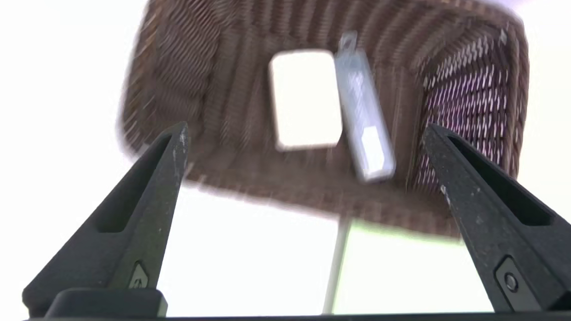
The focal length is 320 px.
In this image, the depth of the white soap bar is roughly 12 inches.
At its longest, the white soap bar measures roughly 4 inches.
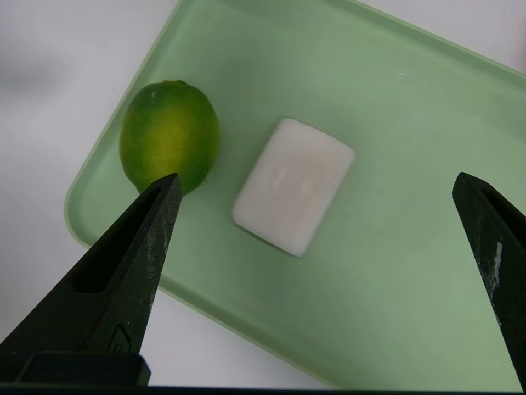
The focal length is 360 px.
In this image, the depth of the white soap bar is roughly 10 inches.
